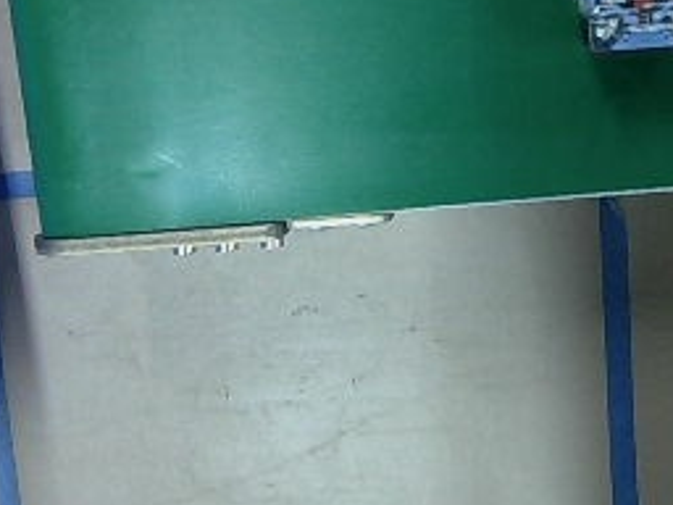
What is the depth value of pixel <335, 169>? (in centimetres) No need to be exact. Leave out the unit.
39

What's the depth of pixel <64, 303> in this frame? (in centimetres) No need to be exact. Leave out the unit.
48

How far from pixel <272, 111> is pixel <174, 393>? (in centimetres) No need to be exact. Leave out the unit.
14

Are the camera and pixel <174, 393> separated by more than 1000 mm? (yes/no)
no

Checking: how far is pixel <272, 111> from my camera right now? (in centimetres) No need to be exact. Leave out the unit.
39

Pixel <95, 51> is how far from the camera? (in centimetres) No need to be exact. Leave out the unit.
39

